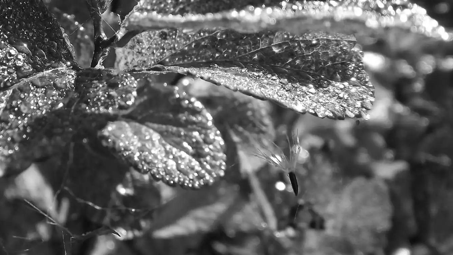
Judging by eye, the dew-covered leaf at pixel (262, 66) is 9.6 cm from the camera.
Judging by eye, the dandelion seed at pixel (284, 159) is 11.0 cm from the camera.
Judging by eye, point (217, 192) is 13.8 cm from the camera.
Judging by eye, point (19, 50) is 9.3 cm from the camera.
